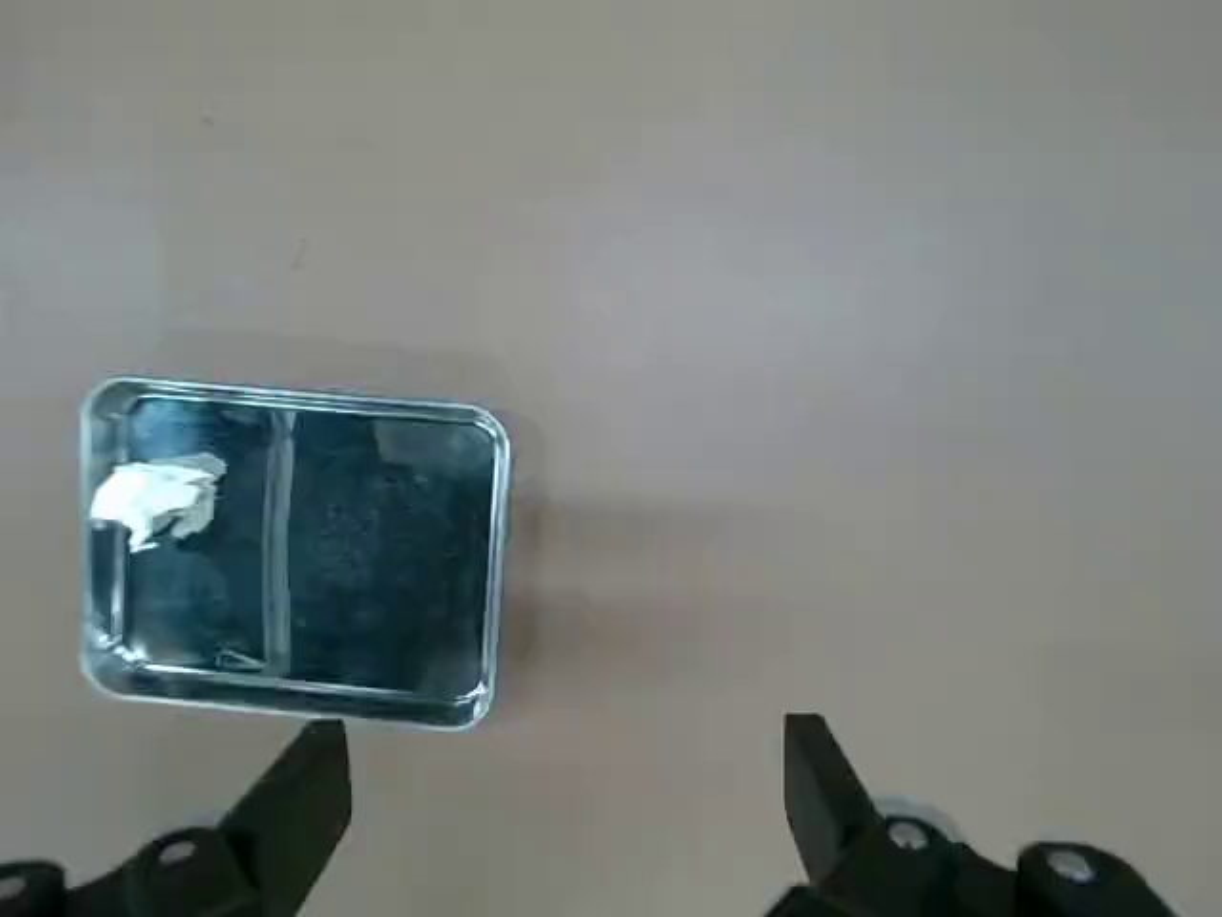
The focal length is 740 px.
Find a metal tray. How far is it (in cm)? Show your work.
Location: (337, 591)
Edge pixels: (84, 535), (500, 570)
Span in the image = sqrt((500 - 84)^2 + (570 - 535)^2) = 417 px
Physical span: about 27.0 cm
Depth = focal length * physical span / span in the image = 740 * 27.0 / 417 = 47.9 cm
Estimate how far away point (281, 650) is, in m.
0.470
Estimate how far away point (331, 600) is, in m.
0.466
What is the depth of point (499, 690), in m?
0.470
